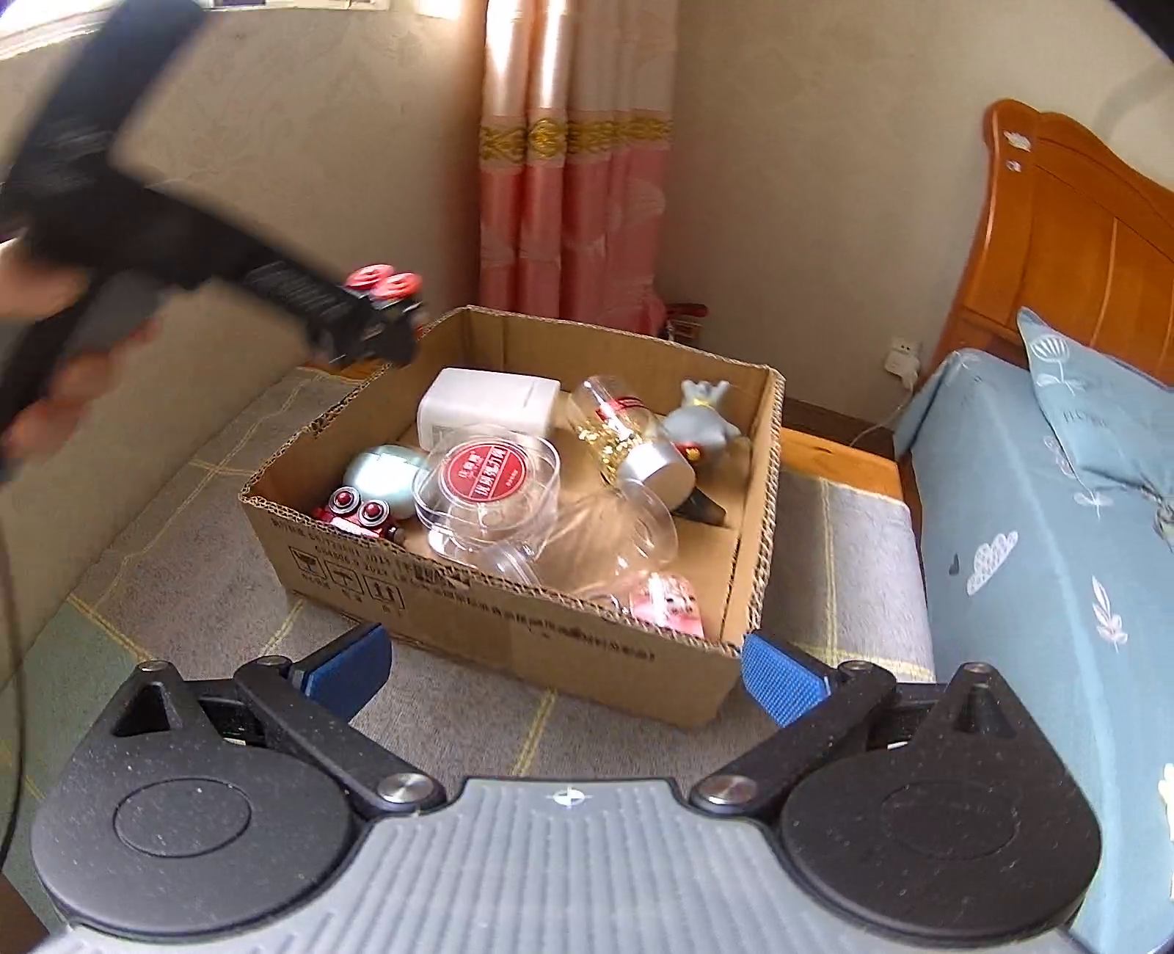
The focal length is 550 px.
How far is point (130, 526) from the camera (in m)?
0.315
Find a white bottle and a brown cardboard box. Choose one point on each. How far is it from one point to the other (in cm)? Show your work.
White bottle: at (462, 395), depth ≈ 33.9 cm
Brown cardboard box: at (577, 647), depth ≈ 21.9 cm
Offset in the image plane ≈ 14.6 cm
Depth offset = 33.9 - 21.9 = 12.0 cm
Straight-line distance = √(offset in the image plane² + depth offset²) = √(14.6² + 12.0²) = 18.9 cm
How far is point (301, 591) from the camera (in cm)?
28.1
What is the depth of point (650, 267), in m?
0.993
